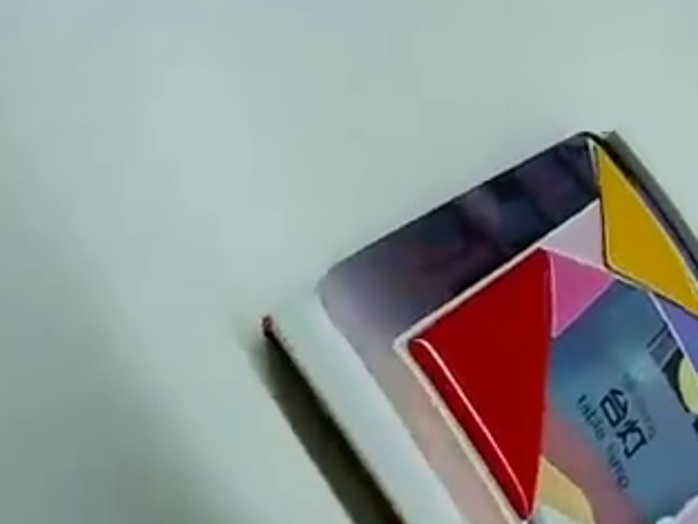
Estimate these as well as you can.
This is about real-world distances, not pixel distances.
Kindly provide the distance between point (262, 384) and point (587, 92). roughly 32.6 centimeters
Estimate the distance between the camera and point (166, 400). roughly 17.7 centimeters
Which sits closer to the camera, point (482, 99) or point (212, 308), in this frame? point (212, 308)
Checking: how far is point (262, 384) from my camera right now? roughly 18.7 centimeters
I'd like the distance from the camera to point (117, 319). roughly 19.2 centimeters
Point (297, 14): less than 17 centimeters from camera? no
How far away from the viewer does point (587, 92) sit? roughly 32.4 centimeters
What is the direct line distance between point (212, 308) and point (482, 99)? roughly 21.8 centimeters
